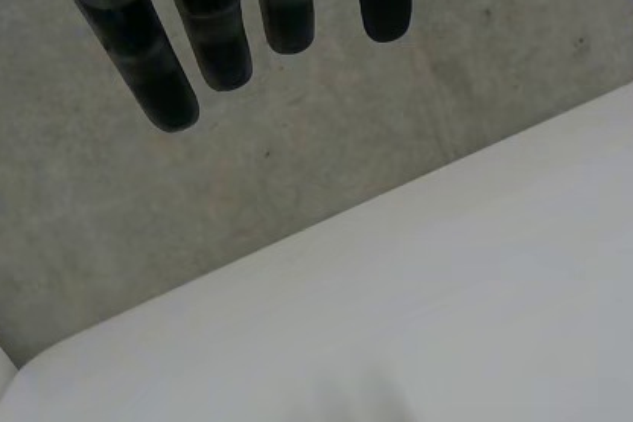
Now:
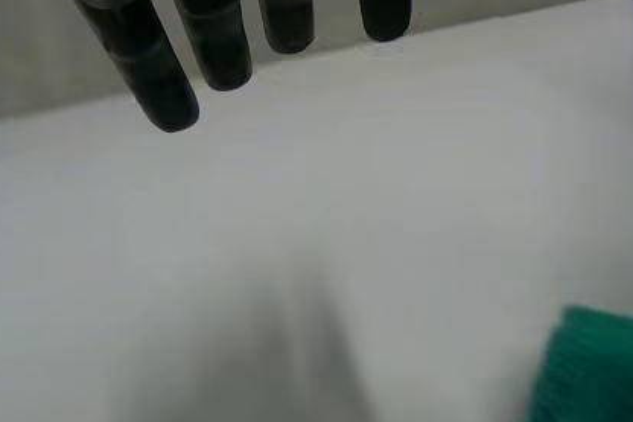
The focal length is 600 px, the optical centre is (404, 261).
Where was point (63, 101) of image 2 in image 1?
[120, 306]
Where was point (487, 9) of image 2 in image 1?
[490, 134]
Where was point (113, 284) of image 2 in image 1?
out of view
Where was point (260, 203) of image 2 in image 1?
[305, 386]
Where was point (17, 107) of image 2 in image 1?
[82, 320]
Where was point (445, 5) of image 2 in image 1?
[448, 140]
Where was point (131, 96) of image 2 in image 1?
[179, 290]
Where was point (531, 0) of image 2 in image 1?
[530, 115]
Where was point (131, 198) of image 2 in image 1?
[188, 402]
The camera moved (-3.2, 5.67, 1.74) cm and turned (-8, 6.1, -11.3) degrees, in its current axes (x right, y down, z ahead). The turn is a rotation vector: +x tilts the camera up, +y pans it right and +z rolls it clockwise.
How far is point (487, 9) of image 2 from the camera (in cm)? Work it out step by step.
Same point in image 1: (490, 134)
Lens distortion: small
Corrected for the turn = (490, 134) rotated by (8, -6.1, 11.3) degrees = (460, 60)
Disparity in y = 60 − 9 = 51 px
Pixels from centre = 60 − 261 = -201 px
Depth = (focal length × move down − pixels from centre × move ahead) / disparity = (600 × 5.67 − (-201) × 1.74) / 51 = (3402 − (-349.74)) / 51 = 3751.74 / 51 = 73.6 cm
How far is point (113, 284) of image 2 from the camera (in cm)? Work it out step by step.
Same point in image 1: out of view, so can't triangulate
Depth by eye ≈ 39.7 cm
